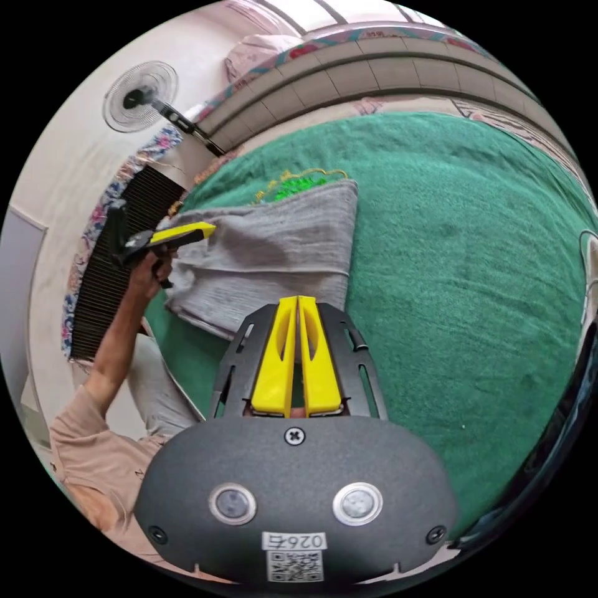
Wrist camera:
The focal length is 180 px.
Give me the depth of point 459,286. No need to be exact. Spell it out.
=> one hundred eighty-five millimetres
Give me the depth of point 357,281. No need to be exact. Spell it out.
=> two hundred sixty-six millimetres
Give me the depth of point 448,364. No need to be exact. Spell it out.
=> one hundred seventy-three millimetres
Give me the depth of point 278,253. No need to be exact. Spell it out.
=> three hundred twelve millimetres
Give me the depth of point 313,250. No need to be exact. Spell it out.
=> two hundred seventy-one millimetres
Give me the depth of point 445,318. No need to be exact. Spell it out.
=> one hundred eighty-eight millimetres
